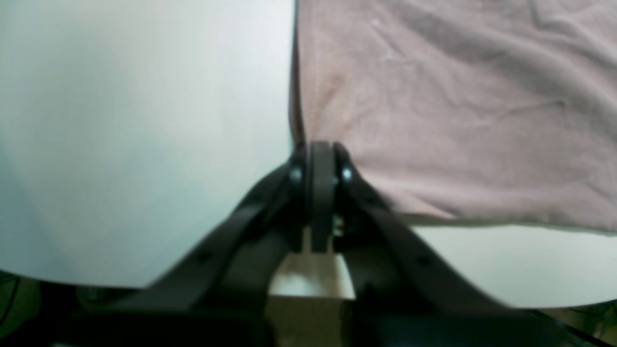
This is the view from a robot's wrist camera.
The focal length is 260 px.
range to the point at (546, 92): 13.6 cm.
lens-to-point at (321, 207) distance: 9.8 cm.
the point at (291, 116) to the point at (378, 25) straight line: 6.2 cm.
